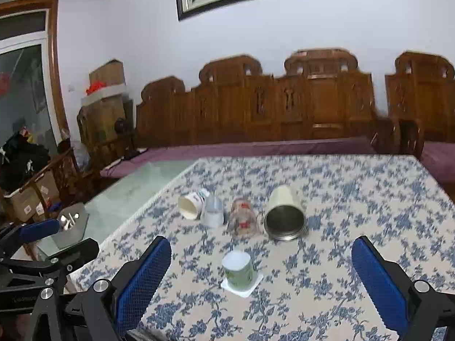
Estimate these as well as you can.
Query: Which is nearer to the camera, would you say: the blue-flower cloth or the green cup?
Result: the blue-flower cloth
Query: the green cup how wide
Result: 4.9 centimeters
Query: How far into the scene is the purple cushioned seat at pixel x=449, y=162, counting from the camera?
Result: 85.6 centimeters
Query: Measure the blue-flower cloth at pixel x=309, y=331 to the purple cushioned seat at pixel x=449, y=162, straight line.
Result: 111.7 centimeters
